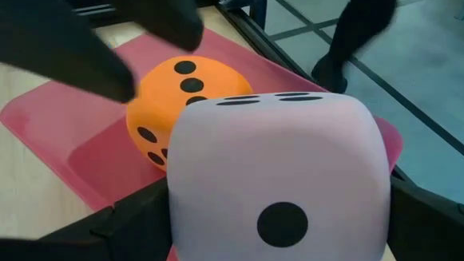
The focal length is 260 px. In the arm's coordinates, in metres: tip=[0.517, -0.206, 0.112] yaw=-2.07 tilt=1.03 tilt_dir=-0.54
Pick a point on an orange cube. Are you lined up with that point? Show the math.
Orange cube: pixel (190, 79)
Where the gripper would land if lowered straight down: (278, 184)
Gap right in the picture ≈ -0.056 m
Gap up in the picture ≈ 0.104 m
Picture right, in the arm's axes = (cos(yaw), sin(yaw)) = (cos(-2.07), sin(-2.07)) = (-0.479, -0.878)
Picture up, in the arm's axes = (-sin(yaw), cos(yaw)) = (0.878, -0.479)
Move = gap right × picture right + gap up × picture up = -0.056 × (-0.479, -0.878) + 0.104 × (0.878, -0.479) = (0.118, -0.001) m
Target = tip + move = (0.517, -0.206) + (0.118, -0.001) = (0.635, -0.207) m
Length of the move = √(0.118² + (-0.001)²) = 0.118 m
Lined up (within 0.02 m)? 0.118 ≥ 0.02, so no
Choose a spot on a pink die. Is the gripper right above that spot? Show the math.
Pink die: pixel (279, 185)
Where the gripper would land if lowered straight down: (278, 184)
Gap right in the picture ≈ -0.004 m
Gap up in the picture ≈ -0.014 m
Picture right, in the arm's axes = (cos(yaw), sin(yaw)) = (cos(-2.07), sin(-2.07)) = (-0.479, -0.878)
Picture up, in the arm's axes = (-sin(yaw), cos(yaw)) = (0.878, -0.479)
Move = gap right × picture right + gap up × picture up = -0.004 × (-0.479, -0.878) + (-0.014) × (0.878, -0.479) = (-0.010, 0.010) m
Target = tip + move = (0.517, -0.206) + (-0.010, 0.010) = (0.507, -0.196) m
Length of the move = √((-0.010)² + 0.010²) = 0.014 m
Lined up (within 0.02 m)? 0.014 < 0.02, so yes
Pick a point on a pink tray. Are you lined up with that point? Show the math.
Pink tray: pixel (85, 136)
Where the gripper would land if lowered straight down: (278, 184)
Gap right in the picture ≈ -0.172 m
Gap up in the picture ≈ 0.110 m
Picture right, in the arm's axes = (cos(yaw), sin(yaw)) = (cos(-2.07), sin(-2.07)) = (-0.479, -0.878)
Picture up, in the arm's axes = (-sin(yaw), cos(yaw)) = (0.878, -0.479)
Move = gap right × picture right + gap up × picture up = -0.172 × (-0.479, -0.878) + 0.110 × (0.878, -0.479) = (0.179, 0.098) m
Target = tip + move = (0.517, -0.206) + (0.179, 0.098) = (0.696, -0.108) m
Length of the move = √(0.179² + 0.098²) = 0.204 m
Lined up (within 0.02 m)? 0.204 ≥ 0.02, so no
